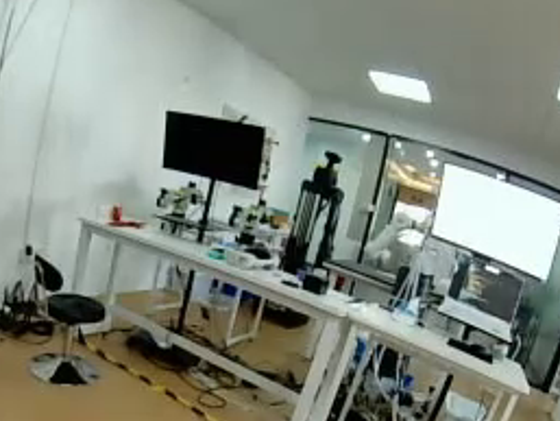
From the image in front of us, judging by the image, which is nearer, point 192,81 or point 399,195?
point 192,81

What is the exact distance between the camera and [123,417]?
69.72 inches

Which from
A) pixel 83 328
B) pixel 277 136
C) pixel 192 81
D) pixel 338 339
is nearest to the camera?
pixel 338 339

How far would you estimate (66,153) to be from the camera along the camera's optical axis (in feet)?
9.293

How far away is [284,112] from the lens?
18.400ft

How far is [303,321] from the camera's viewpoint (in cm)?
421.9

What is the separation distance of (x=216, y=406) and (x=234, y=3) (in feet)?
10.420

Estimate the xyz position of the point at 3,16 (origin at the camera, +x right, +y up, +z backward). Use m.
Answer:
(-1.492, 1.282, -2.232)

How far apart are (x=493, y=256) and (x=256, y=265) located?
110.8cm

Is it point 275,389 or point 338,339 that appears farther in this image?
point 275,389

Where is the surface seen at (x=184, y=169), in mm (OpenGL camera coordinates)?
(-555, 252, -2695)

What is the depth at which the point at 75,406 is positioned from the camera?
173.2 cm

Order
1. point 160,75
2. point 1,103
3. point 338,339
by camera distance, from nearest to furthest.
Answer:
point 338,339 < point 1,103 < point 160,75

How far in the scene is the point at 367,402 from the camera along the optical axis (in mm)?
2607

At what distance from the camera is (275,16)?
151.63 inches

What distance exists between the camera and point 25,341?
7.219 feet

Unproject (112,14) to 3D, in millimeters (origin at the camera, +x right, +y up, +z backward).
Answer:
(-1088, 1504, -3020)

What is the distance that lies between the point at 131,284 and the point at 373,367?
6.809 ft

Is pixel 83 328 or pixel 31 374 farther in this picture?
pixel 83 328

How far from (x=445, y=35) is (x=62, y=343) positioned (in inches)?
139.27

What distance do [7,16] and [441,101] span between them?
4.188 meters

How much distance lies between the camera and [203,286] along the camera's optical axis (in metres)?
3.970

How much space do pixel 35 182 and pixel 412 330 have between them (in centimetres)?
234.0
